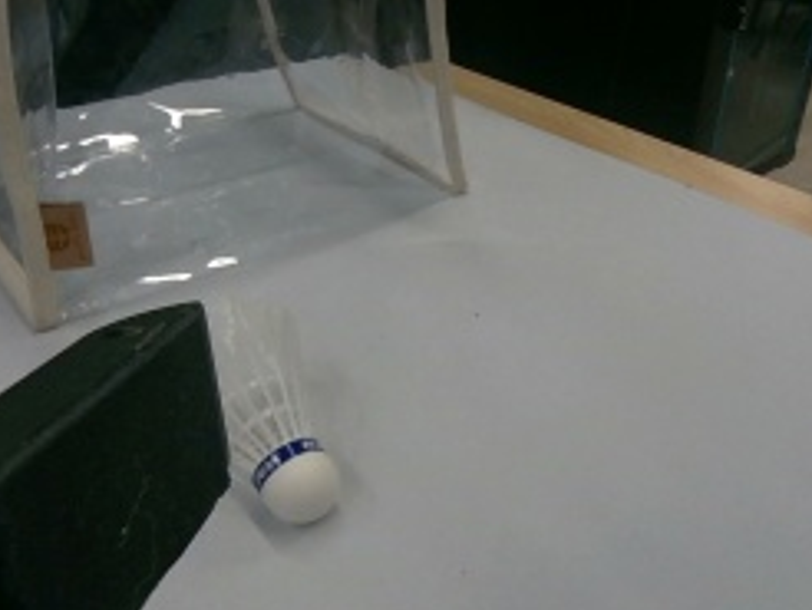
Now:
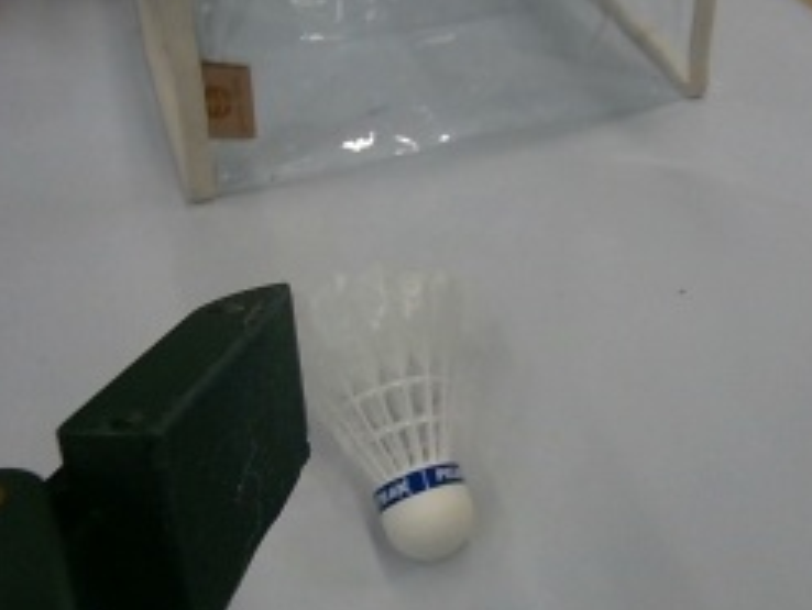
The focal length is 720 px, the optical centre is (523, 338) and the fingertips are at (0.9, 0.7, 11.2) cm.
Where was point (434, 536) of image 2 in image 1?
[306, 496]
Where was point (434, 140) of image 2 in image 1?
[251, 253]
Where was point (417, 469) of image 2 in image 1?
[284, 444]
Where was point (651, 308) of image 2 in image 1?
[458, 331]
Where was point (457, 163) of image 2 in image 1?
[274, 267]
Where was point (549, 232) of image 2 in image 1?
[363, 297]
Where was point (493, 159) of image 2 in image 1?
[304, 259]
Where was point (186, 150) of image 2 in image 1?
[30, 284]
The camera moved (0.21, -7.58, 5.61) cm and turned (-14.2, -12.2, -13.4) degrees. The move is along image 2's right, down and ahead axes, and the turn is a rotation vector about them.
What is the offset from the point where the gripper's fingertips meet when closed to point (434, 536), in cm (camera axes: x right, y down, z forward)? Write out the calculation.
In image 1: (306, 496)
Lens distortion: small
Corrected for the turn = (306, 496) rotated by (14.2, 12.2, 13.4) degrees = (458, 279)
Disparity in y = 279 - 536 = -257 px
Pixels from centre = 279 - 338 = -59 px
Depth = (focal length * move down - pixels from centre * move ahead) / disparity = (720 * (-7.58) - (-59) * 5.61) / (-257) = (-5457.6 - (-330.99)) / (-257) = -5126.61 / (-257) = 19.9 cm
Right of the camera = (x - centre x) * depth / focal length = (434 - 523) * 19.9 / 720 = -2.5 cm
Down from the camera = (y - centre y) * depth / focal length = (536 - 338) * 19.9 / 720 = 5.5 cm
From the fingertips = (right, down, depth) - fingertips = (-2.5, 5.5, 19.9) - (0.9, 0.7, 11.2) = (-3.4, 4.8, 8.7) cm
Would the fingertips close on that exact spot? no
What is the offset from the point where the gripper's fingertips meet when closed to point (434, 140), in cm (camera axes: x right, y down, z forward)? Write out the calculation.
In image 1: (251, 253)
Lens distortion: small
Corrected for the turn = (251, 253) rotated by (14.2, 12.2, 13.4) degrees = (450, 28)
Disparity in y = 28 - 140 = -112 px
Pixels from centre = 28 - 338 = -310 px
Depth = (focal length * move down - pixels from centre * move ahead) / disparity = (720 * (-7.58) - (-310) * 5.61) / (-112) = (-5457.6 - (-1739.1)) / (-112) = -3718.5 / (-112) = 33.2 cm
Right of the camera = (x - centre x) * depth / focal length = (434 - 523) * 33.2 / 720 = -4.1 cm
Down from the camera = (y - centre y) * depth / focal length = (140 - 338) * 33.2 / 720 = -9.1 cm
From the fingertips = (right, down, depth) - fingertips = (-4.1, -9.1, 33.2) - (0.9, 0.7, 11.2) = (-5.0, -9.8, 22.0) cm
Would the fingertips close on that exact spot? no
